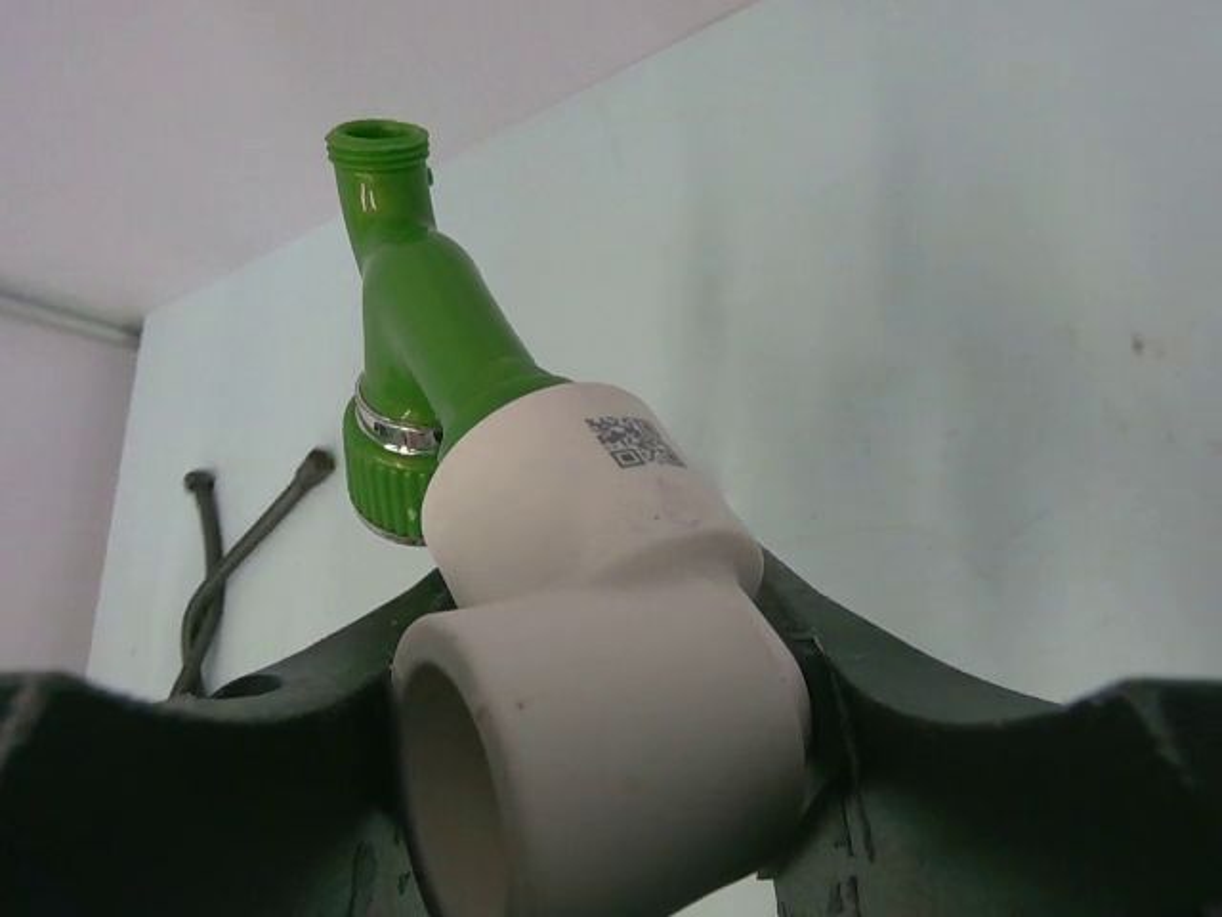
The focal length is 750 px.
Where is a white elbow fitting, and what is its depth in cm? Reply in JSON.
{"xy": [604, 715], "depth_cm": 7.2}
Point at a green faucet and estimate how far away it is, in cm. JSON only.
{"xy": [447, 362], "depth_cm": 12.0}
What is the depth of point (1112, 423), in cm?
28.3
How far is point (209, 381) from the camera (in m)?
0.72
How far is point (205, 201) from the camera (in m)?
0.62
